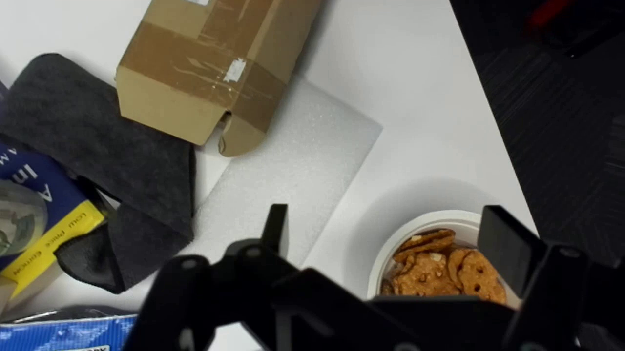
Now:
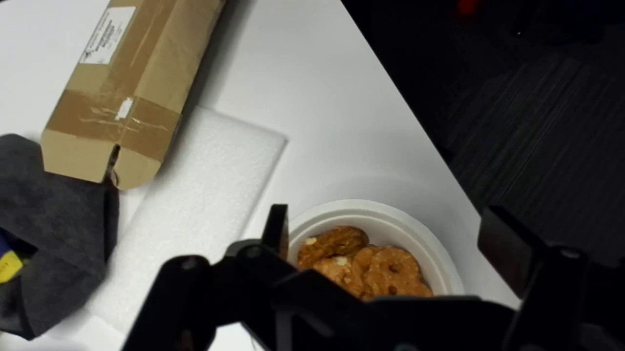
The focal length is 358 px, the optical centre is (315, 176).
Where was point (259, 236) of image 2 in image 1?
[345, 217]
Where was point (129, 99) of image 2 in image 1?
[240, 60]
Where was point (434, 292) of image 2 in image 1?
[506, 291]
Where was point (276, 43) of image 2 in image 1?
[374, 20]
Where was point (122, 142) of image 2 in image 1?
[233, 108]
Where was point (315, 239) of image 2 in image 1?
[420, 236]
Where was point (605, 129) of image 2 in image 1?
[549, 129]
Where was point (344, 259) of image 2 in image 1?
[440, 256]
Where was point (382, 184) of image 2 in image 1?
[461, 188]
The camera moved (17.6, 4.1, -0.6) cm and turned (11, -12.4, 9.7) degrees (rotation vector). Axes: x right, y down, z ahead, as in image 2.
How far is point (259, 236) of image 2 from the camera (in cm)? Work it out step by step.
Same point in image 1: (345, 217)
Lens distortion: small
Without the rotation = (345, 217) rotated by (-11, 12.4, -9.7) degrees = (442, 279)
Parallax in x = 442 - 259 = 183 px
Pixels from centre = 442 - 315 = 127 px
Depth = (focal length · move right - pixels from centre · move ahead) / parallax = (358 · 17.6 - 127 · (-0.6)) / 183 = (6300.8 - (-76.2)) / 183 = 6377 / 183 = 34.8 cm
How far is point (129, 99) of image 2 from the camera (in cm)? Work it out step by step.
Same point in image 1: (240, 60)
Lens distortion: small
Without the rotation = (240, 60) rotated by (-11, 12.4, -9.7) degrees = (308, 141)
Parallax in x = 308 - 129 = 179 px
Pixels from centre = 308 - 315 = -7 px
Depth = (focal length · move right - pixels from centre · move ahead) / parallax = (358 · 17.6 - (-7) · (-0.6)) / 179 = (6300.8 - 4.2) / 179 = 6296.6 / 179 = 35.2 cm
